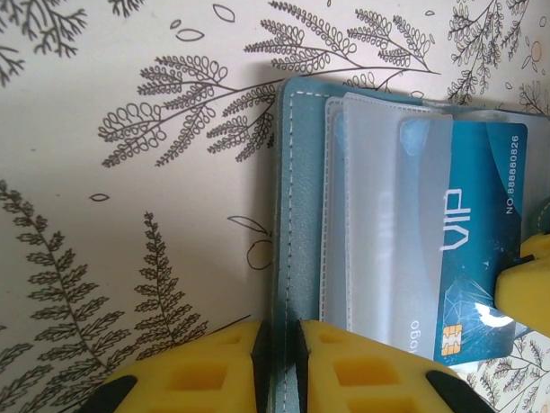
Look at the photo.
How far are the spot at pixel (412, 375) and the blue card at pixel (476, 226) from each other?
0.077 m
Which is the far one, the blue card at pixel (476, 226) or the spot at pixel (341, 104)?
the blue card at pixel (476, 226)
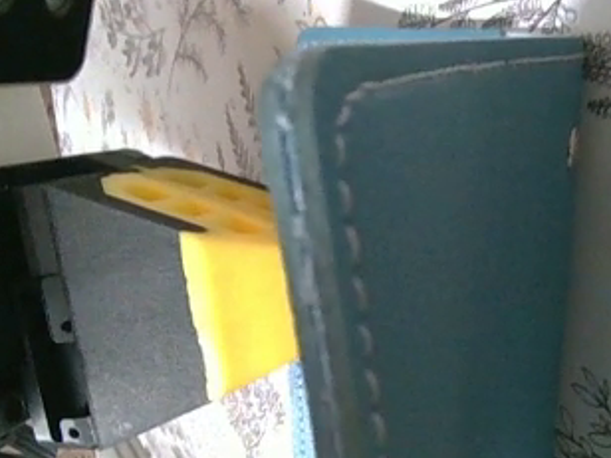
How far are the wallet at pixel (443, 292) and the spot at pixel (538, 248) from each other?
0.034 m
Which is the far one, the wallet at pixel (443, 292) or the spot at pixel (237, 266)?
the spot at pixel (237, 266)
